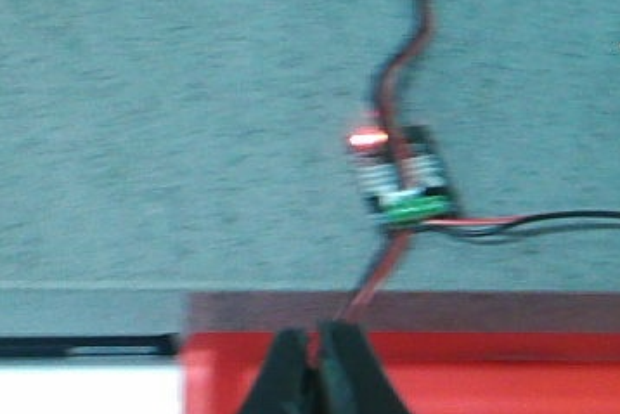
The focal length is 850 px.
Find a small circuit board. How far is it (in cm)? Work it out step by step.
Pixel: (428, 198)
Opposite edges: (361, 185), (441, 162)
Apparent size = sqrt((441 - 361)**2 + (185 - 162)**2) = 83 px
Real size ~ 3.3 cm
Depth = focal length * real size / apparent size = 850 * 3.3 / 83 = 33.8 cm
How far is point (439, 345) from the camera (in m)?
0.38
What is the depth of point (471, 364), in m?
0.40
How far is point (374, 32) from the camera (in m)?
0.40
